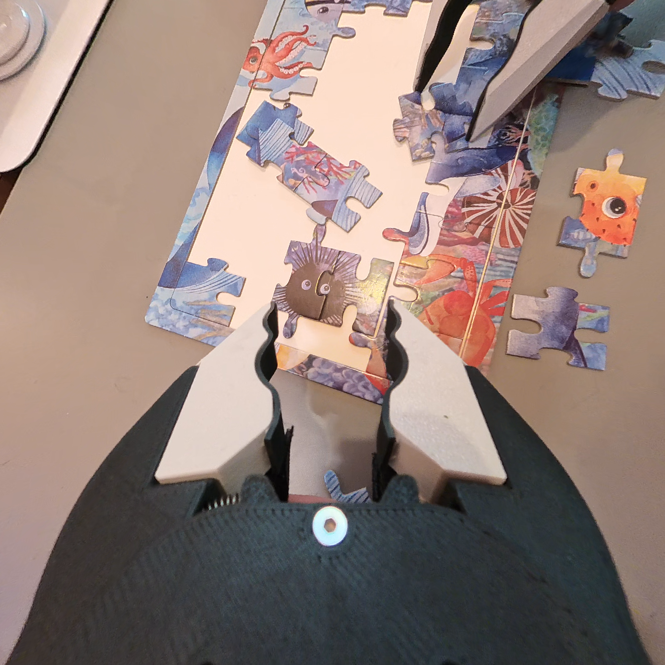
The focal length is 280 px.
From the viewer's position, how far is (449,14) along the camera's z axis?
0.483 ft

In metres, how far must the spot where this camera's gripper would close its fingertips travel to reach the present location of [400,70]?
0.171

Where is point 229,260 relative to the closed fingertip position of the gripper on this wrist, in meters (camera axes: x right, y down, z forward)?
(-0.070, -0.033, 0.039)

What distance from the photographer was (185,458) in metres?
0.064

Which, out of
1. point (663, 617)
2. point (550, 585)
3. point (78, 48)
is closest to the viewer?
point (550, 585)

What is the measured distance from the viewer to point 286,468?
0.163 meters

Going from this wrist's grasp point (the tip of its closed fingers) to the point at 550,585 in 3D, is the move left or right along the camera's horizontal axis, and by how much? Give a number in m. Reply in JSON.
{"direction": "right", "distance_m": 0.033}

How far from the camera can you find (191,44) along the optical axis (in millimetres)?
220

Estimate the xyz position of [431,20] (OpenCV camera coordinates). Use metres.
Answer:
(0.054, -0.170, 0.152)

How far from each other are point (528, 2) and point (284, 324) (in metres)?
0.259

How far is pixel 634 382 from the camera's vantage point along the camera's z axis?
142 millimetres

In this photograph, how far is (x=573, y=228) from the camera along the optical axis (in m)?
0.157

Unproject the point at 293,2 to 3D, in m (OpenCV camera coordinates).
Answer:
(-0.029, -0.248, 0.210)

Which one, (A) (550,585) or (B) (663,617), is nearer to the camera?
(A) (550,585)

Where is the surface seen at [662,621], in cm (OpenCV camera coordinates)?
(15.1, 13.2, 12.7)

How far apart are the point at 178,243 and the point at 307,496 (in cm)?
18.7

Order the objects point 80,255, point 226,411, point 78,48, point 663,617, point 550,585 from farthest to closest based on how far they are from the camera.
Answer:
1. point 78,48
2. point 80,255
3. point 663,617
4. point 226,411
5. point 550,585

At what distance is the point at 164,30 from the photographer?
0.227 m

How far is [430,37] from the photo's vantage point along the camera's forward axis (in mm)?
155

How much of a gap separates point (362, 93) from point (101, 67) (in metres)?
0.224

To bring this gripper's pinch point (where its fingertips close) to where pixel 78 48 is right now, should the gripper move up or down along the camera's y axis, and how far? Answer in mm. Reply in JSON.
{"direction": "up", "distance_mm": 224}

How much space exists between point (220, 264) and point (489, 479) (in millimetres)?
187

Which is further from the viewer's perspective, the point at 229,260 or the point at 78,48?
the point at 78,48

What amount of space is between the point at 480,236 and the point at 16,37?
0.413 m

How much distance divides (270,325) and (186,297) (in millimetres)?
105

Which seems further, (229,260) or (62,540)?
(229,260)

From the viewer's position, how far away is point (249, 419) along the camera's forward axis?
7.3cm
